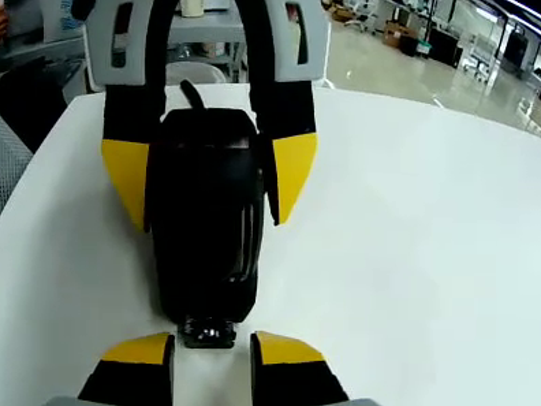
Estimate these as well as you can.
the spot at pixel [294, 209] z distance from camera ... 201 mm
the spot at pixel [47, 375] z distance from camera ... 96 mm
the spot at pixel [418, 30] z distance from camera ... 3555 mm
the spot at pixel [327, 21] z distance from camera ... 103 mm
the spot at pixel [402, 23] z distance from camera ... 3662 mm
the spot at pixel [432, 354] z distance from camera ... 140 mm
